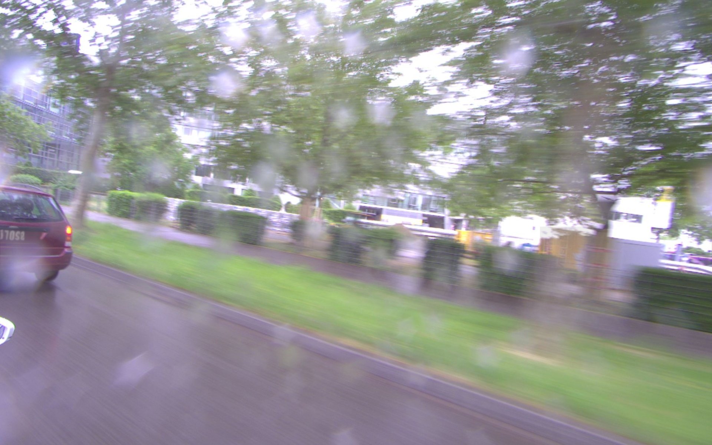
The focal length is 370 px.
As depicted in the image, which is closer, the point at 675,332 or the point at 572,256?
the point at 572,256

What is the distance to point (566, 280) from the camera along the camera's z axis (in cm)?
504

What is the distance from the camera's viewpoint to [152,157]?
3692cm

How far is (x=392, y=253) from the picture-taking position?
14.8 m

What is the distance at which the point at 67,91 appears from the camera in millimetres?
15579

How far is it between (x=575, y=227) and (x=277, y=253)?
13203 mm

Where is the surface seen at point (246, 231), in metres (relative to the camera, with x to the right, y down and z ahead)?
(-5.79, -0.02, 19.03)

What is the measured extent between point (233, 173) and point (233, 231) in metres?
3.88

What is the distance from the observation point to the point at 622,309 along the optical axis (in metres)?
12.9

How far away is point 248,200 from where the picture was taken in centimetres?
4666

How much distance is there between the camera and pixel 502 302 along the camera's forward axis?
39.4 feet

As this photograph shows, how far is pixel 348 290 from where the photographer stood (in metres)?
9.12

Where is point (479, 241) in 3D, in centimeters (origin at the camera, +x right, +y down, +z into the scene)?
(1185, 81, 3556)

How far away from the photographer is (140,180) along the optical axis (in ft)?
119

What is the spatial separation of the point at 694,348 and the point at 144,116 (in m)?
21.9

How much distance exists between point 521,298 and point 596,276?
12.8 ft

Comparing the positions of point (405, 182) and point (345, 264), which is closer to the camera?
point (345, 264)

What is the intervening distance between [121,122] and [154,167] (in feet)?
73.6

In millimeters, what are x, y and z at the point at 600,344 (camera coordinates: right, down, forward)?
(4617, 2049, 6961)

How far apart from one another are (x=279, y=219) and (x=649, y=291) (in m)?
32.8

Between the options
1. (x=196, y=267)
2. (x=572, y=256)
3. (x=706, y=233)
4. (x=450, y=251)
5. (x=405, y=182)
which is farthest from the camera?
(x=706, y=233)

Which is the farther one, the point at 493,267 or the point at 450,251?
the point at 450,251

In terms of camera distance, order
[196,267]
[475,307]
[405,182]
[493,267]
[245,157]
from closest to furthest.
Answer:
[196,267] → [475,307] → [493,267] → [245,157] → [405,182]
